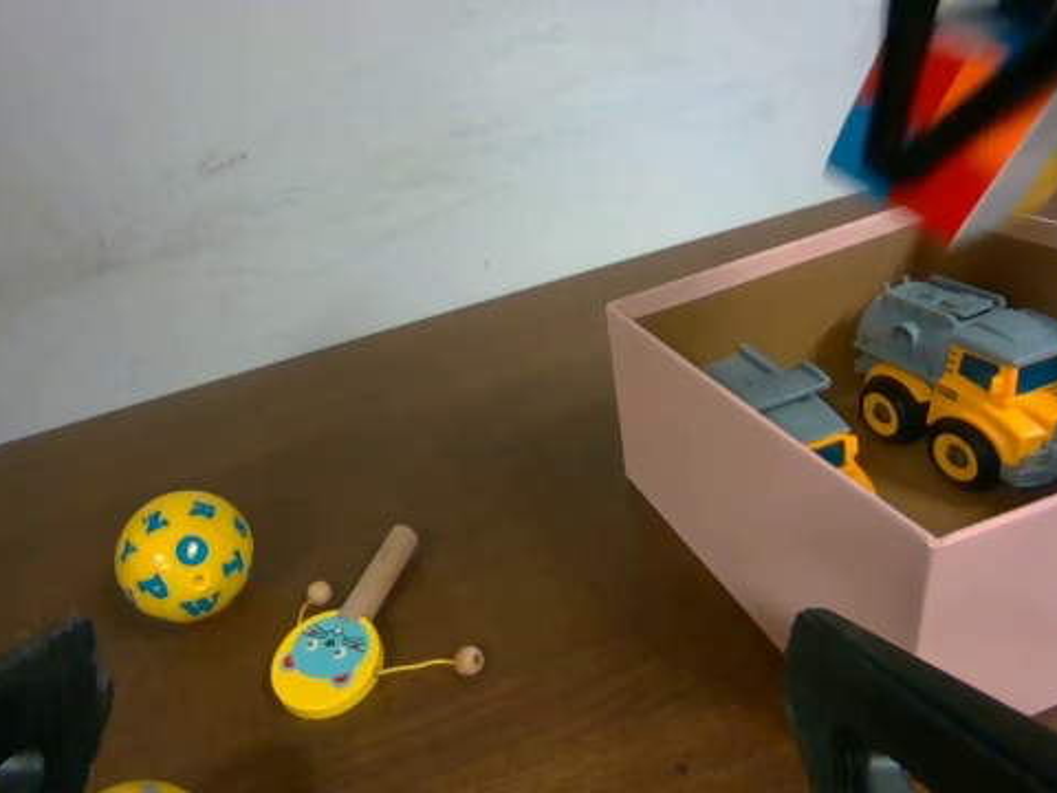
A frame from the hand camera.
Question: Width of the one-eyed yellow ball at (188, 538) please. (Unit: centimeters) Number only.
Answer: 6.1

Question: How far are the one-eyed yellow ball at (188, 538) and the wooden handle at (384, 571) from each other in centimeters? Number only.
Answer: 9.3

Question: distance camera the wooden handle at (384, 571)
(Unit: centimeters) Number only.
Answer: 34.7

